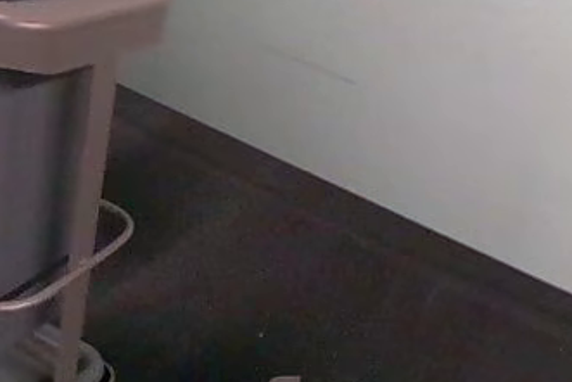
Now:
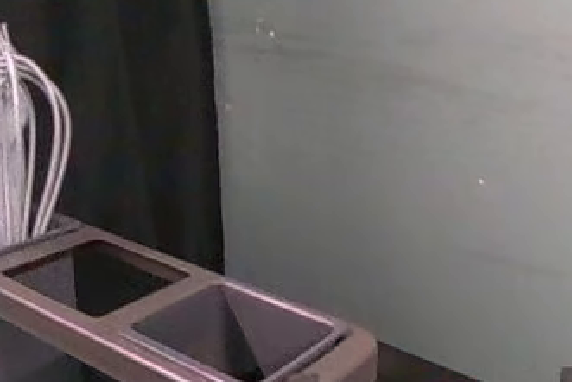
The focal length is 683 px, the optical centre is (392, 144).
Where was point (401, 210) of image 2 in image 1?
out of view
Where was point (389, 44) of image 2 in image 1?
out of view
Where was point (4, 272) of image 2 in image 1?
out of view
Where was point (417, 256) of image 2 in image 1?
[200, 43]
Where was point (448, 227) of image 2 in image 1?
[240, 16]
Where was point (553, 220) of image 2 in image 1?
[352, 24]
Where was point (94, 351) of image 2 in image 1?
out of view
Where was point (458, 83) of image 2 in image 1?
out of view
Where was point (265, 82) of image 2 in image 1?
out of view
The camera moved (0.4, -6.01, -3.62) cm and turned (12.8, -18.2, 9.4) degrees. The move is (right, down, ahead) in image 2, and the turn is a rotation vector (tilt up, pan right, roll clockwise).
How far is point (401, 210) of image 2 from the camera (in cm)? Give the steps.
Same point in image 1: out of view, so can't triangulate
Depth ≈ 86.6 cm
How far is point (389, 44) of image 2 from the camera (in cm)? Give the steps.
Same point in image 1: out of view, so can't triangulate
Depth ≈ 82.3 cm
